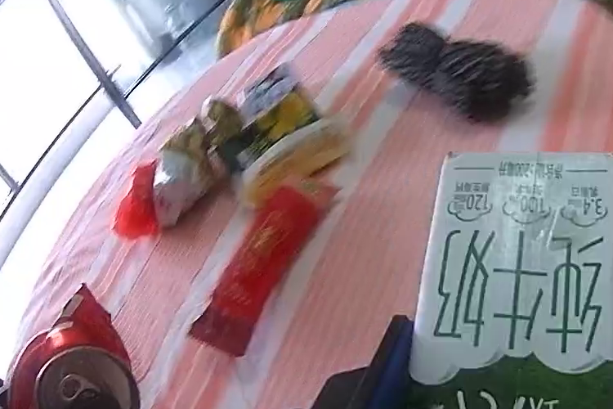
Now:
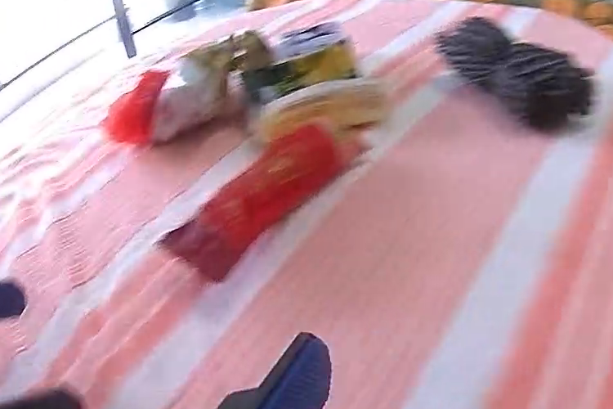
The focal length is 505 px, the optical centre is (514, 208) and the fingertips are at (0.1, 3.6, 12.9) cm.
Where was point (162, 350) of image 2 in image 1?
out of view
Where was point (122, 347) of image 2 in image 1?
out of view
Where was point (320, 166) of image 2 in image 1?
[301, 221]
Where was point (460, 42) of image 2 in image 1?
[400, 54]
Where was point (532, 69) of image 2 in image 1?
[465, 69]
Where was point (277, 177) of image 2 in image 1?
[263, 249]
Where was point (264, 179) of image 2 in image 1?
[254, 255]
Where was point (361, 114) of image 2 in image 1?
[327, 155]
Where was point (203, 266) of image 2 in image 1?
[226, 346]
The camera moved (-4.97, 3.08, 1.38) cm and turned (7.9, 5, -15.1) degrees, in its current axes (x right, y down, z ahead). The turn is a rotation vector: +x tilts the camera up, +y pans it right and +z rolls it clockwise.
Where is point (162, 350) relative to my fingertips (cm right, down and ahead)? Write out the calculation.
Same point in image 1: out of view, so can't triangulate
Depth by eye ≈ 17.1 cm
Right of the camera ≈ -15.1 cm
Down from the camera ≈ 6.1 cm
Offset = (right, down, depth) − fingertips = (-15.1, 6.1, 17.1) − (0.1, 3.6, 12.9) = (-15.2, 2.5, 4.2) cm
Is that point where the fingertips would close? no
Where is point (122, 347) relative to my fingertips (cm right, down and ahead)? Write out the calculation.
Same point in image 1: out of view, so can't triangulate
Depth by eye ≈ 16.9 cm
Right of the camera ≈ -17.7 cm
Down from the camera ≈ 6.3 cm
Offset = (right, down, depth) − fingertips = (-17.7, 6.3, 16.9) − (0.1, 3.6, 12.9) = (-17.8, 2.7, 4.0) cm
Is that point where the fingertips would close? no
